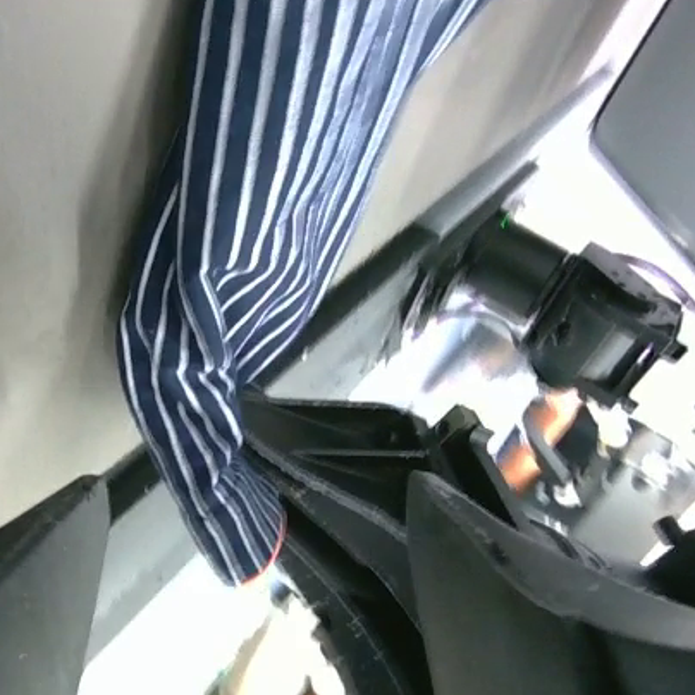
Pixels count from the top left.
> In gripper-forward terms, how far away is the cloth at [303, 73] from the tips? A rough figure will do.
6 centimeters
